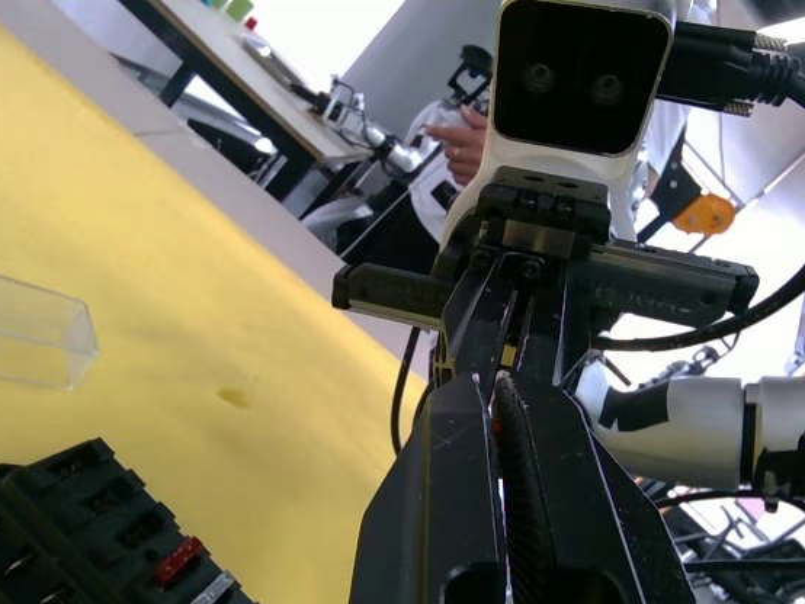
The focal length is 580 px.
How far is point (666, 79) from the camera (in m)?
0.17
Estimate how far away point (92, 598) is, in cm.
16.1
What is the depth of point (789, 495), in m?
0.32
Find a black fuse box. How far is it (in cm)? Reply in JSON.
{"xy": [121, 601], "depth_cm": 16.2}
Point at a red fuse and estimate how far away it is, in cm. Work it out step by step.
Position in the image: (192, 545)
Endpoints: (156, 583), (197, 540)
Span in pixels = √((197 - 156)² + (583 - 540)²) = 59 px
True span ≈ 1.9 cm
Distance = focal length · true span / span in pixels = 580 · 1.9 / 59 = 18.7 cm
